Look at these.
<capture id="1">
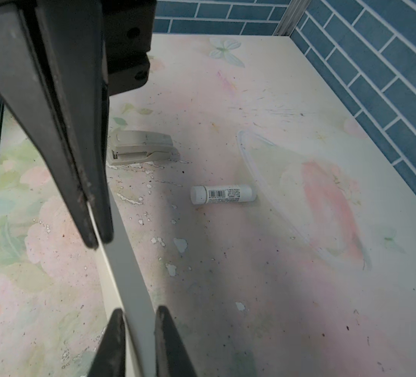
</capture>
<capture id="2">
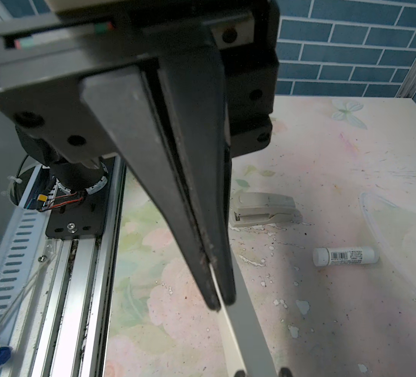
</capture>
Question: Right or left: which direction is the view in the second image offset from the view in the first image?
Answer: Left

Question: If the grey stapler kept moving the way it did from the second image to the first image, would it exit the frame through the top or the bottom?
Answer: The top

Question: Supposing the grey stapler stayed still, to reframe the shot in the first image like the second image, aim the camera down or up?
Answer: Up

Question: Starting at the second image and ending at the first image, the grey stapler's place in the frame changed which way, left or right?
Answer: Left

